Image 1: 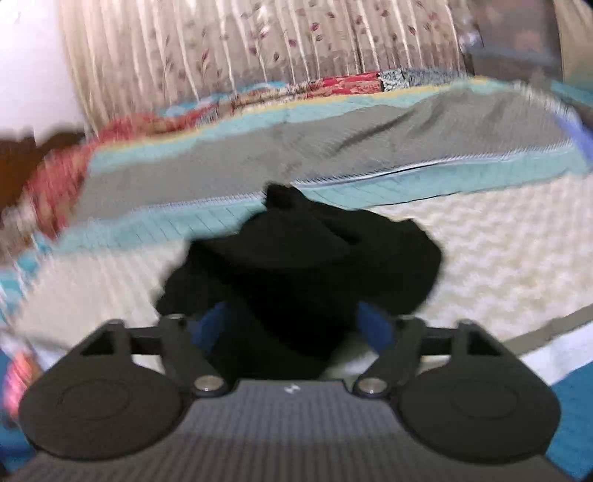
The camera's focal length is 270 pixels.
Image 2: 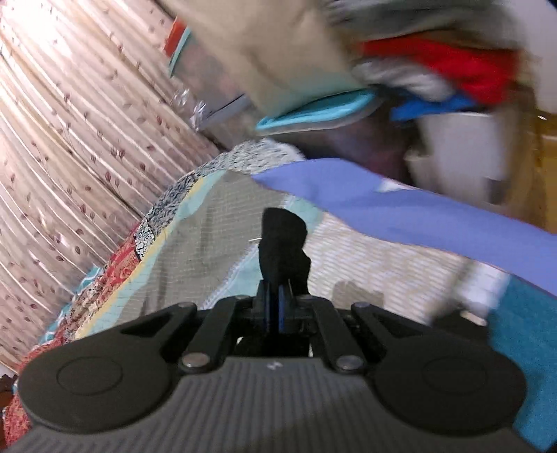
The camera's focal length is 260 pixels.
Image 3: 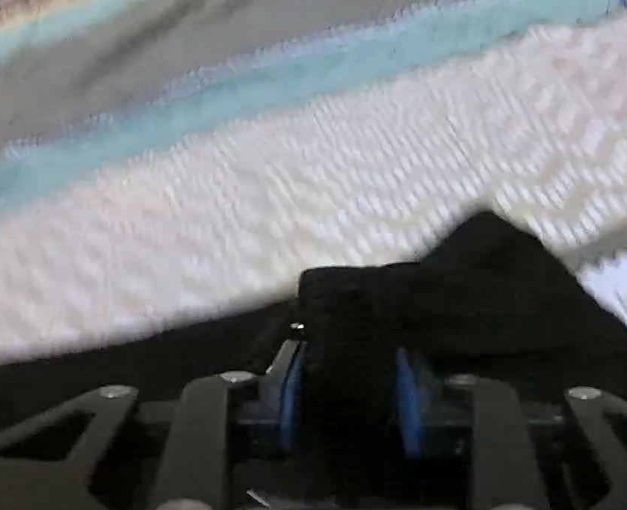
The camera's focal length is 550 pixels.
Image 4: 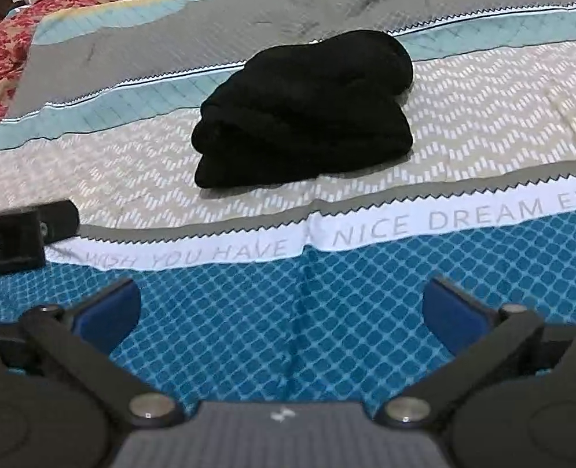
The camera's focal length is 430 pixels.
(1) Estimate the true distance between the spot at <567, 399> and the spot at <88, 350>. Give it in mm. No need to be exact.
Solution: 82 millimeters
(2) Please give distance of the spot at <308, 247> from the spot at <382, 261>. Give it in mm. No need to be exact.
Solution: 59 millimeters
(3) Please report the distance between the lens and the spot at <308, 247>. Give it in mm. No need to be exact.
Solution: 329 millimeters
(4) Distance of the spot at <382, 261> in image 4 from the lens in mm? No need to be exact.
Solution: 302 millimeters
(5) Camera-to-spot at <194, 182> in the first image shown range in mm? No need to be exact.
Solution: 578 millimeters
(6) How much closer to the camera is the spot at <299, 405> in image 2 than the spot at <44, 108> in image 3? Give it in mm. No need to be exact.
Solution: 550 millimeters
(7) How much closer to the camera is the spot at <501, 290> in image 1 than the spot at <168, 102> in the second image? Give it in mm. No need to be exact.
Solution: 928 millimeters
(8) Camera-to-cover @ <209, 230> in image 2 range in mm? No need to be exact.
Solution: 617 millimeters
